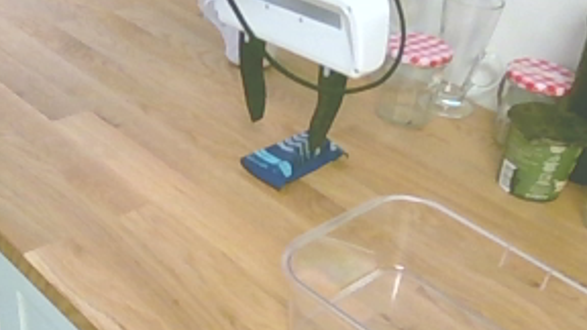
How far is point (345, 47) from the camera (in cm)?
71.1
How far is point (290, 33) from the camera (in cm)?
75.4
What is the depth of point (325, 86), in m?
0.76
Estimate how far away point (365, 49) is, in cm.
70.0
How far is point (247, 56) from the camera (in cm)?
82.0
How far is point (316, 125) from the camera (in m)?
0.79
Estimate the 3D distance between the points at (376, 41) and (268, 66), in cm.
15.7
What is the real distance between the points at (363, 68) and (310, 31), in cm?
6.6
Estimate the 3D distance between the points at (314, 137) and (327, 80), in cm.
6.4
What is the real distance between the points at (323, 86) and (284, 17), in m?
0.07
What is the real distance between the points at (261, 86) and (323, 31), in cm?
12.9
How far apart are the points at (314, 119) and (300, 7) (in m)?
0.11
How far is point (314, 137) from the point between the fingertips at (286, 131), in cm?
5.3
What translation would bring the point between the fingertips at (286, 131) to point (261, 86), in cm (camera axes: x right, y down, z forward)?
-2.6, -4.7, 0.0
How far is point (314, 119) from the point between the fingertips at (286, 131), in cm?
6.0
